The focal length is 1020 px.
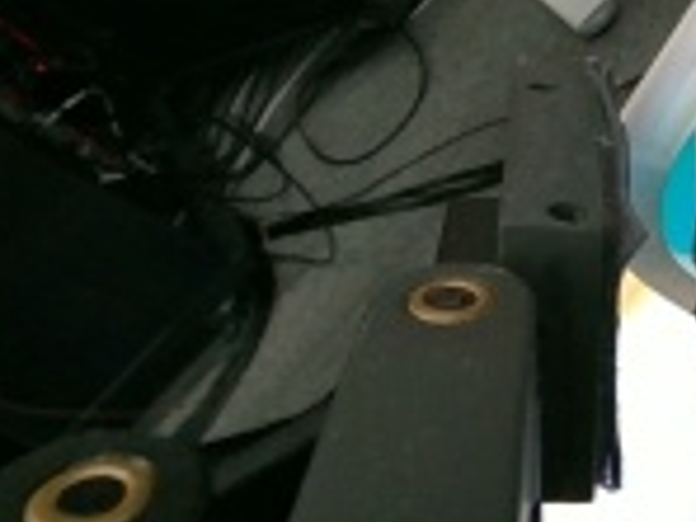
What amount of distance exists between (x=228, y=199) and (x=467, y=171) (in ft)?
1.54

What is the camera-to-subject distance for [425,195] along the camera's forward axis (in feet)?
4.82

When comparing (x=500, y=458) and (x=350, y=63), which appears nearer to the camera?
(x=500, y=458)

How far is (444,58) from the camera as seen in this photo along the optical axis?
5.233 ft

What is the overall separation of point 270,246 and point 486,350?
1.61 m

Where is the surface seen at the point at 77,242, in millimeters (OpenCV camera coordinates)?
(-335, -29, 1430)

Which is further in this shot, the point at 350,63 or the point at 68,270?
the point at 350,63

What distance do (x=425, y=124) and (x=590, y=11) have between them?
1.016 feet

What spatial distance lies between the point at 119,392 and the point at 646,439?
125.3 cm

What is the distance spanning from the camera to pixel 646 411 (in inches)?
14.01

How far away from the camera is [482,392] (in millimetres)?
67

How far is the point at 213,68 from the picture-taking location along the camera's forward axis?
1857 mm

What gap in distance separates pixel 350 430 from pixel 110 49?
183.8 centimetres

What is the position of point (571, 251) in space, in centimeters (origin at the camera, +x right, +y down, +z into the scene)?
(1.8, -0.1, 8.1)

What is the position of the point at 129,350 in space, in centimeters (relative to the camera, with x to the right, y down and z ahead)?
(-28.6, 11.7, 152.3)

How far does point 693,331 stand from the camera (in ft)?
1.17

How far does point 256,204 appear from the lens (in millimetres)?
1752

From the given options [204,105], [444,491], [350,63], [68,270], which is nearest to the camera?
[444,491]

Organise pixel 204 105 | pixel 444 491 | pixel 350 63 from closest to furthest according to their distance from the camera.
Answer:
pixel 444 491 < pixel 350 63 < pixel 204 105

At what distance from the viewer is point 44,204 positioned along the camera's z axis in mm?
1388

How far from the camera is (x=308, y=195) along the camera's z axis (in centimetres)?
166.4

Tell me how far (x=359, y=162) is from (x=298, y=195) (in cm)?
12.2
